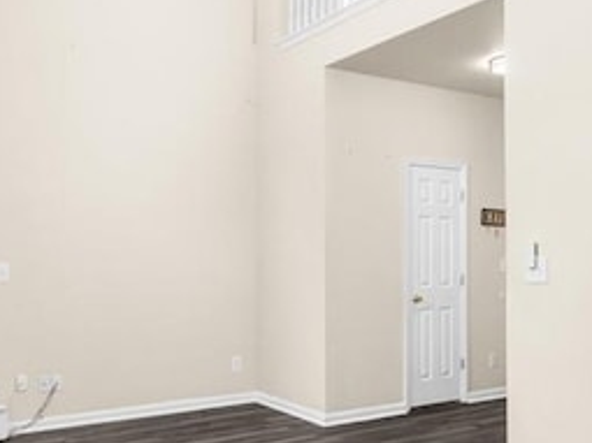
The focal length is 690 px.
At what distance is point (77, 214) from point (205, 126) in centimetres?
130

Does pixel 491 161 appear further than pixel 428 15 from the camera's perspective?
Yes

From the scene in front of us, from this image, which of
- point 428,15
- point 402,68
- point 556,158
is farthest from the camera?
point 402,68

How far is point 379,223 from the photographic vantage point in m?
5.37

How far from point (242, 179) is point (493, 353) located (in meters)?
2.65

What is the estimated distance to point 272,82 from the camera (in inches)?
227

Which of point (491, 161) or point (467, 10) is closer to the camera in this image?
point (467, 10)

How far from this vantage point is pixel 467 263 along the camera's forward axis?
5885mm

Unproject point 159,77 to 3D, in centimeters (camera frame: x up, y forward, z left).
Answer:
(114, 549, 110)

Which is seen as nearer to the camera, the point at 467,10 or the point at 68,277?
the point at 467,10

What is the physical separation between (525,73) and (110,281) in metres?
3.25

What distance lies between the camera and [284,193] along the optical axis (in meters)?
5.57

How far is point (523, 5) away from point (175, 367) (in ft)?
11.8

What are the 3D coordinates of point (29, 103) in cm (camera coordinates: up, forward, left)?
(84, 486, 191)

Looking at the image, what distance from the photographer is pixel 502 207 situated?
241 inches

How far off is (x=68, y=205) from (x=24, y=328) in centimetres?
94

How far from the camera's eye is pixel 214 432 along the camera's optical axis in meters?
4.77

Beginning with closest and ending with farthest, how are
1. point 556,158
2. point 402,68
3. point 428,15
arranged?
point 556,158 → point 428,15 → point 402,68

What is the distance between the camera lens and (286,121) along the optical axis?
219 inches

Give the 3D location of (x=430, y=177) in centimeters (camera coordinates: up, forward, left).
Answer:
(35, 568, -109)

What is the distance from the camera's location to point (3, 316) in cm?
467

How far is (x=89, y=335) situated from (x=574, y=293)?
3380mm

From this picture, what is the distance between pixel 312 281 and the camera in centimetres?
520
